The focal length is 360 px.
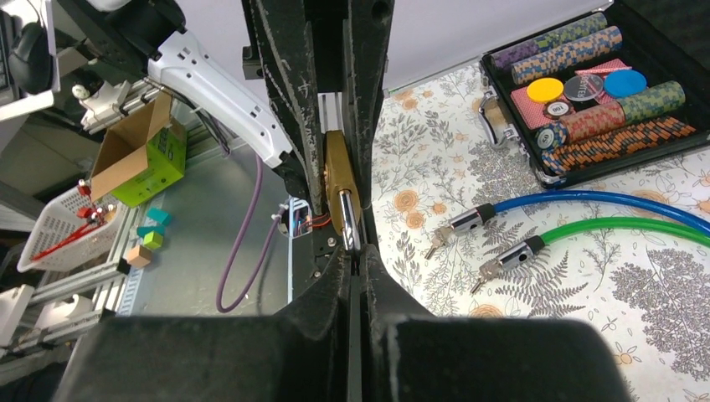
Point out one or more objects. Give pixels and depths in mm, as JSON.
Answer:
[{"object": "silver shackle", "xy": [347, 219], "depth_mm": 138}]

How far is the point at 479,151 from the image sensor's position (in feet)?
1.85

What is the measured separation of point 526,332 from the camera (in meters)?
0.03

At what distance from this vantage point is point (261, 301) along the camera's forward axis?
22.23 inches

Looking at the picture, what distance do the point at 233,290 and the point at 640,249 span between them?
0.57m

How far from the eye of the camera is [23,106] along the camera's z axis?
1.847ft

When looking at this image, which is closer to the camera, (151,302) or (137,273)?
(151,302)

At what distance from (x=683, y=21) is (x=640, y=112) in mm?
151

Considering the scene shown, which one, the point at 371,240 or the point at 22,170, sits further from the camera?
the point at 22,170

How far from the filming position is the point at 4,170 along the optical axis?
6.848ft

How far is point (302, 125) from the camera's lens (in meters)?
0.15

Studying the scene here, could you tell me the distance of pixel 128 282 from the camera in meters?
0.72

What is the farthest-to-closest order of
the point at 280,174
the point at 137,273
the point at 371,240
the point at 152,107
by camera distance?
the point at 152,107 > the point at 137,273 > the point at 371,240 > the point at 280,174

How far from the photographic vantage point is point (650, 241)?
1.324 feet

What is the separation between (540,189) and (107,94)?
53.57 inches

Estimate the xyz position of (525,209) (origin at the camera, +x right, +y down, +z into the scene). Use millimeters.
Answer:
(223, 6, 482)

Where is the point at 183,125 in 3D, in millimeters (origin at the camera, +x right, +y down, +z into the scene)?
(-481, -220, 993)

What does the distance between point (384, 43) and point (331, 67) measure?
0.153 feet
